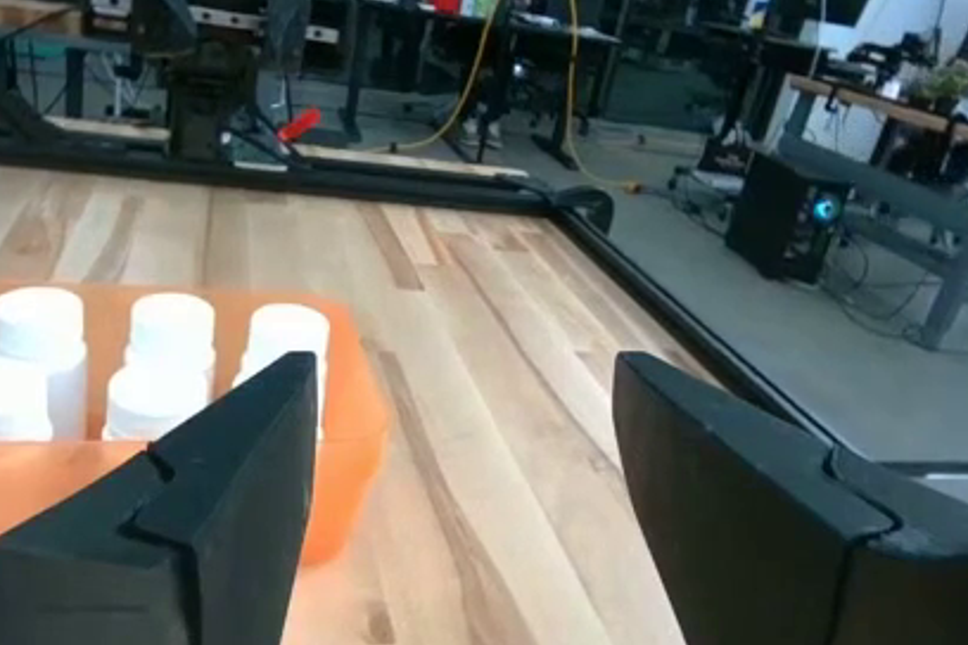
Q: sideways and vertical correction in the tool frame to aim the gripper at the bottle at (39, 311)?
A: left 14.7 cm, down 6.1 cm
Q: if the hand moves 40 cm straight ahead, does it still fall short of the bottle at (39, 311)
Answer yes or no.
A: no
